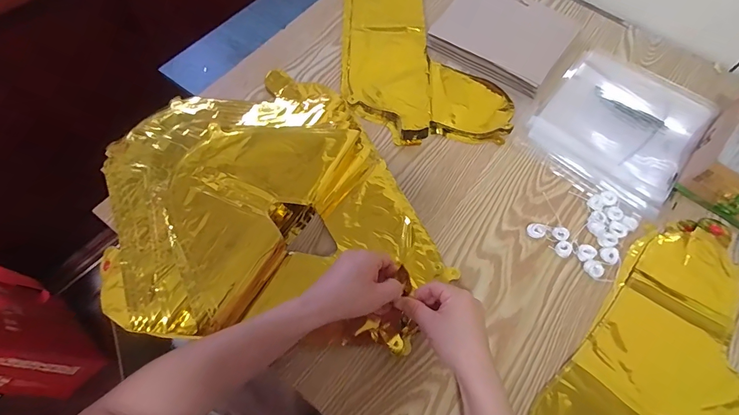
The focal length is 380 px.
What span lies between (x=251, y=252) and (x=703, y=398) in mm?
535

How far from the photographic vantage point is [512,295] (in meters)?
0.465

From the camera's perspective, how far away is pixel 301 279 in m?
0.455

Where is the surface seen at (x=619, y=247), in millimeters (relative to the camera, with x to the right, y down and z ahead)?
(327, 52, 500)

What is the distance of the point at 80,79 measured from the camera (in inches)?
37.55

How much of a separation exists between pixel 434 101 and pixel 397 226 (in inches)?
8.52

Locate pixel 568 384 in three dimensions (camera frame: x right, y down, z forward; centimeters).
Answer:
(22.0, 19.6, 42.4)

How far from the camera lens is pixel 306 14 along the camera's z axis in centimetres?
65.5

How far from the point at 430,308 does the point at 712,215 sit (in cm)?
43.1

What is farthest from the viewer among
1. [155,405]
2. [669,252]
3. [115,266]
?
[669,252]

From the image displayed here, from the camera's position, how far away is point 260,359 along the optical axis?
36.5 cm

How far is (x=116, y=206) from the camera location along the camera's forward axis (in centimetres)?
48.6

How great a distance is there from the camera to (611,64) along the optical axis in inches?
25.43

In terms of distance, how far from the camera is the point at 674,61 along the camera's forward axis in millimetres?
665

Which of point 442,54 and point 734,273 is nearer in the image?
point 734,273

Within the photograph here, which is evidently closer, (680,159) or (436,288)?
(436,288)

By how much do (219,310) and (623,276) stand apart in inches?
19.35

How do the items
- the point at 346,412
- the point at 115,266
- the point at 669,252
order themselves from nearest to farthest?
the point at 346,412 < the point at 115,266 < the point at 669,252

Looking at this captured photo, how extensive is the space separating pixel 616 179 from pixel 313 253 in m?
0.439

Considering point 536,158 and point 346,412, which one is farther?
point 536,158

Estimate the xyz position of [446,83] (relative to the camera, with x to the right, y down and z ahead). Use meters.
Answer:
(0.121, -0.195, 0.600)

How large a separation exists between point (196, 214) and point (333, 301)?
0.673ft

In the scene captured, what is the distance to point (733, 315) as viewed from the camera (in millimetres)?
462
